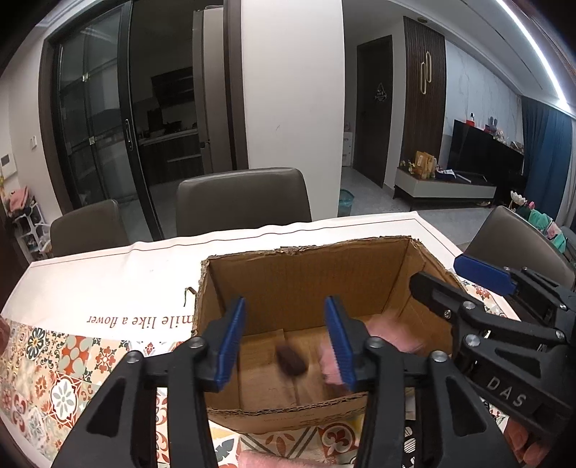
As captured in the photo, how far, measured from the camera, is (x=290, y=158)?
1.267 m

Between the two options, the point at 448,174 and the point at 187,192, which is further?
the point at 448,174

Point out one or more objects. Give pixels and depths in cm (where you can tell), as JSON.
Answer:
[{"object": "open cardboard box", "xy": [310, 281], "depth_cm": 24.1}, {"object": "patterned tablecloth", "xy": [54, 367]}, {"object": "pink soft cloth", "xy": [382, 335]}]

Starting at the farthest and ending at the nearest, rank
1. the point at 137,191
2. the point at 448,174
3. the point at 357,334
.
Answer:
the point at 448,174
the point at 137,191
the point at 357,334

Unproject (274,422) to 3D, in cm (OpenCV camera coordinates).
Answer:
(-0.8, 13.0, 12.4)

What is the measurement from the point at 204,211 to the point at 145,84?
3.363 meters

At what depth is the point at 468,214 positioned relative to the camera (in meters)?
2.166

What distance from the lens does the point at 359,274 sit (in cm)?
24.8

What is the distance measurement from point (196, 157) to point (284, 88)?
7.510 feet

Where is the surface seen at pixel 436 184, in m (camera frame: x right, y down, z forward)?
(1.648, -0.663, 1.943)

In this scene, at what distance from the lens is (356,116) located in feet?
9.640

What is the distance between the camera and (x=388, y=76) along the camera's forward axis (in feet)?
6.236

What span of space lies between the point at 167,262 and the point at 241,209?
9.58 inches

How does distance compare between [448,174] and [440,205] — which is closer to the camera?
[448,174]

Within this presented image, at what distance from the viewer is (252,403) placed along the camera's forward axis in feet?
0.692

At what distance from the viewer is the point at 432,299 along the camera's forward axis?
9.8cm

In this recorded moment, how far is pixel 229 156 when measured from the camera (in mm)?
1290

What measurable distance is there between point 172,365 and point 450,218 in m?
2.833
